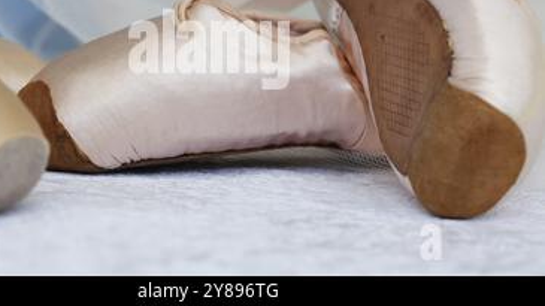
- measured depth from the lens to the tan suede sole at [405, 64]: 896 mm
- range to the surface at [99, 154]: 936 mm
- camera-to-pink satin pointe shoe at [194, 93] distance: 937 mm
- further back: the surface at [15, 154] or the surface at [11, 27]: The surface at [11, 27]
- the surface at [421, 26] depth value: 886 mm
